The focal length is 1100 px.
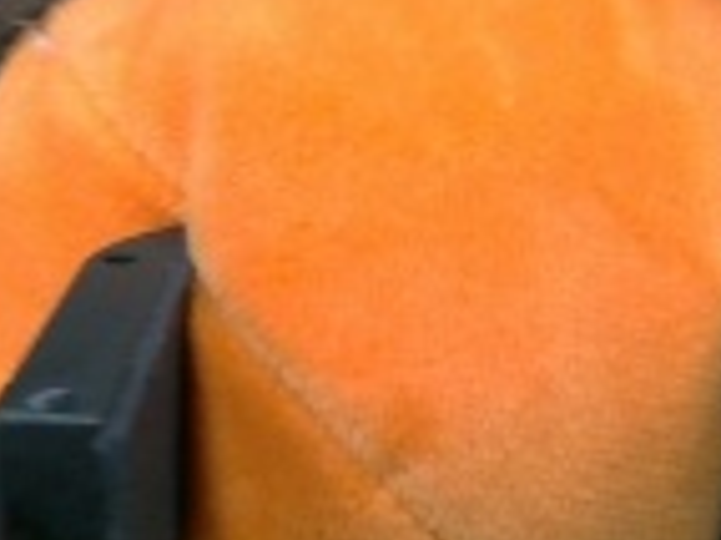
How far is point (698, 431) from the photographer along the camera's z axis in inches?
3.39

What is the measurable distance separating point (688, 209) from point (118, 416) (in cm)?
4.8

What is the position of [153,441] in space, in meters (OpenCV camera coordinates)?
(-0.015, 0.012, 0.077)

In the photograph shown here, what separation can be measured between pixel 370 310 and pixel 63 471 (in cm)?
2.8

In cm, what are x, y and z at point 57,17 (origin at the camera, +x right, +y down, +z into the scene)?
(-3.3, -2.7, 11.7)

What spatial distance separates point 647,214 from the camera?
0.087m

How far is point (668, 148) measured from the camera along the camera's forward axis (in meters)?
0.089

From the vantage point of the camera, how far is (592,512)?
0.274 feet

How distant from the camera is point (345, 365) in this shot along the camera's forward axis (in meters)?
0.083

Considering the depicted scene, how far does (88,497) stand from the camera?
67 millimetres

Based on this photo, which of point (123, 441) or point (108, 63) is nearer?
point (123, 441)

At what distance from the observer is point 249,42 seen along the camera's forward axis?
0.092 meters

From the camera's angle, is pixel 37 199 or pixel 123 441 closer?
pixel 123 441

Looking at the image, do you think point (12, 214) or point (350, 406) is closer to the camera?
point (350, 406)

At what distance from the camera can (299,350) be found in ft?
0.274

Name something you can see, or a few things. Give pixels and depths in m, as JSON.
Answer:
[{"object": "ball", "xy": [400, 360], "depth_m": 0.083}]
